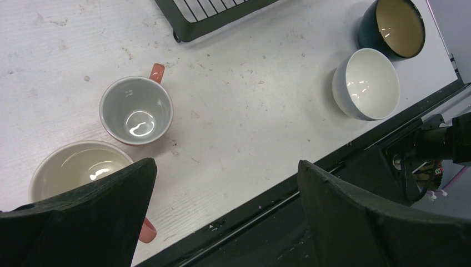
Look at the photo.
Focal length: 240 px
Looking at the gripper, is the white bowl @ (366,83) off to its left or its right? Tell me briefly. Right, that's it.
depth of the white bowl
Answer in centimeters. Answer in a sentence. I'd estimate 42.6 cm.
